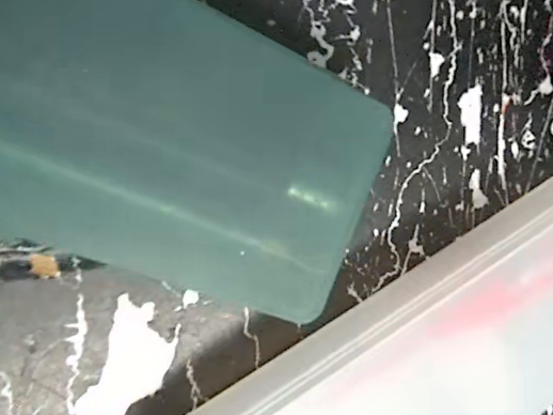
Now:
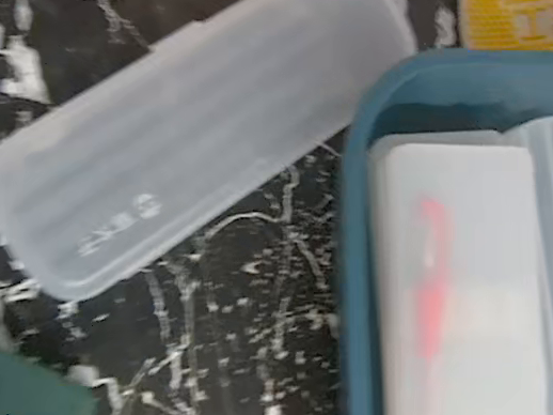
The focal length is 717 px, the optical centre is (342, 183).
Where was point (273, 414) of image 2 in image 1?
out of view
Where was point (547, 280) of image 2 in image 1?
out of view
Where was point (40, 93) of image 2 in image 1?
out of view
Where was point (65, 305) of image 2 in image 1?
out of view
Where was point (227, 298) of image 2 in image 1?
out of view
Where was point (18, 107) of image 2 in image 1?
out of view
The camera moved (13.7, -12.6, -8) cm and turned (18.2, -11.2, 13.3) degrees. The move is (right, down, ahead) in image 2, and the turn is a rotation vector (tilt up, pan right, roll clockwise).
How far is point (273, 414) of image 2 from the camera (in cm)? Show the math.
Match in image 1: out of view, so can't triangulate
Depth ≈ 34.0 cm
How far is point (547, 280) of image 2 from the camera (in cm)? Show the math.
Match in image 1: out of view, so can't triangulate
Depth ≈ 36.2 cm
